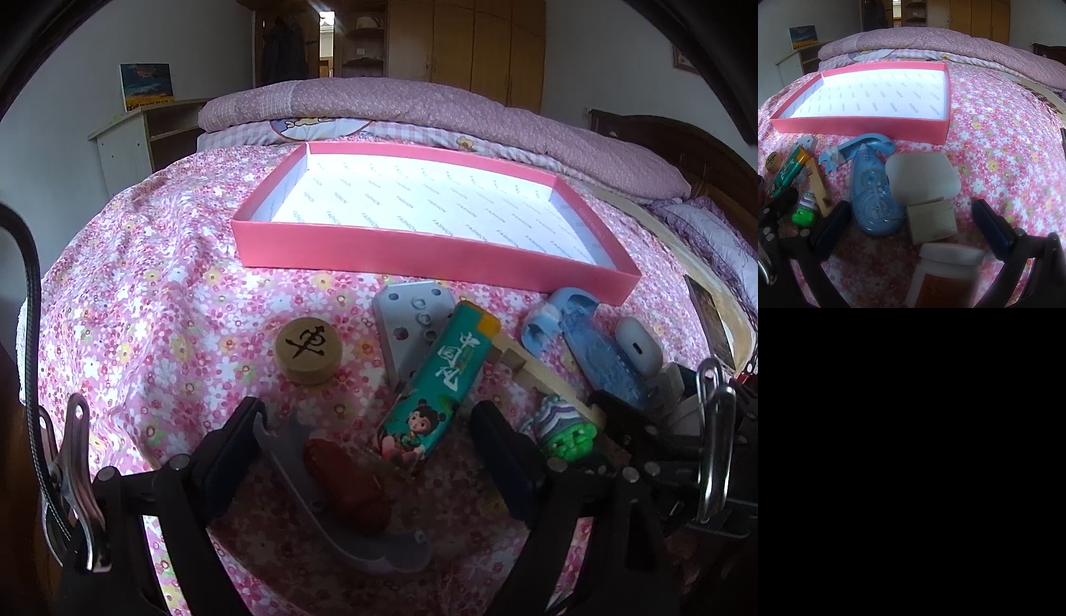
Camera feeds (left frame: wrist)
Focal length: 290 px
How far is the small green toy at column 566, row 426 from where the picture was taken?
3.7 inches.

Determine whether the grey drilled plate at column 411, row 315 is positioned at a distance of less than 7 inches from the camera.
Yep.

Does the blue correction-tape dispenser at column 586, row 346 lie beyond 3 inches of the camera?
Yep.

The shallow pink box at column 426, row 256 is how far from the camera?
6.0 inches.

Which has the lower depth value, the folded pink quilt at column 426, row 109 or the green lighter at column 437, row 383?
The green lighter.

